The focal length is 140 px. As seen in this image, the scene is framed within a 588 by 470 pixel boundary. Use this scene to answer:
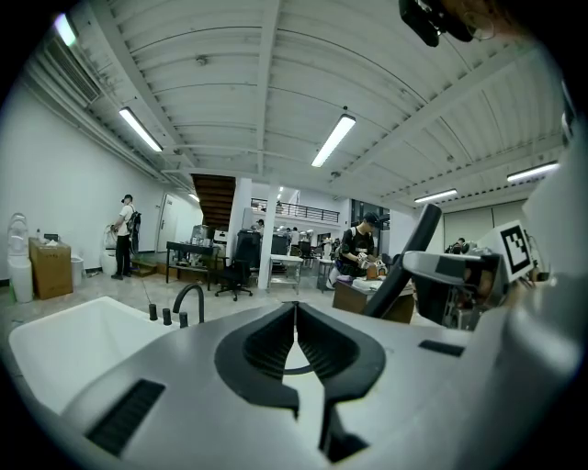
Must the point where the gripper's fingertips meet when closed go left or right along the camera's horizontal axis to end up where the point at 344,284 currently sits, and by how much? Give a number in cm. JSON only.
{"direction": "right", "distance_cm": 49.0}

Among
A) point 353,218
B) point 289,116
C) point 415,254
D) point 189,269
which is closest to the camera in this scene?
point 415,254

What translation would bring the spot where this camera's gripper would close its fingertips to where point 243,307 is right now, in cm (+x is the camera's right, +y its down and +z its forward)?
(-84.6, 114.2, 197.5)

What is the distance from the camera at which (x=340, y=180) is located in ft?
11.793

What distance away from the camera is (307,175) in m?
3.585

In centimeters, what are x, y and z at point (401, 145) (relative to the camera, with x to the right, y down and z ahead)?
(188.6, -158.3, 182.1)

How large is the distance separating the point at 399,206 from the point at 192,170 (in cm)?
673.7

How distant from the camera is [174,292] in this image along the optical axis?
2.003 metres

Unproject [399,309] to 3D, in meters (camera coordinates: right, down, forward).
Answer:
(1.263, 0.893, 1.306)

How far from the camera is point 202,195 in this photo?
397.0 cm

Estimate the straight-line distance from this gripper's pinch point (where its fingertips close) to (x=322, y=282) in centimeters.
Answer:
362.3

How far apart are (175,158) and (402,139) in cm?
485.0

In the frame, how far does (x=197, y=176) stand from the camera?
3.430 m

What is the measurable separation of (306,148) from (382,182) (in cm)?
231.0

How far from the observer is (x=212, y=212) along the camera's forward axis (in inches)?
181.38

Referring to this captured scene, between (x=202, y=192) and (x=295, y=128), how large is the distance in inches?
137.75

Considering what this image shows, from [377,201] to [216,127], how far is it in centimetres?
480.1

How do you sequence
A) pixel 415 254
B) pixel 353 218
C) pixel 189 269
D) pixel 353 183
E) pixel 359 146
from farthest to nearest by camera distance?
pixel 353 218 → pixel 353 183 → pixel 189 269 → pixel 359 146 → pixel 415 254

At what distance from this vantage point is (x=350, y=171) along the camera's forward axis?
280.4 cm

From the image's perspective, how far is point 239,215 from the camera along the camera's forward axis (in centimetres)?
402.1

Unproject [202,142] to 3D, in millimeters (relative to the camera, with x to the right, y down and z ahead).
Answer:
(-1898, -1942, 2277)

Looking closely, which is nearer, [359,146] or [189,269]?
[359,146]

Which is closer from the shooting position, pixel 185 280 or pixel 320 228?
pixel 185 280

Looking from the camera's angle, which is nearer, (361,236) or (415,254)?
(415,254)

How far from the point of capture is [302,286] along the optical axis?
11.835 feet

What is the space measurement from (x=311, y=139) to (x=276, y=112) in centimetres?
80.0

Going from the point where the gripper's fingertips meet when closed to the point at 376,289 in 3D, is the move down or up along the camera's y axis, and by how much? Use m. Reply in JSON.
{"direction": "down", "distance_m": 0.423}
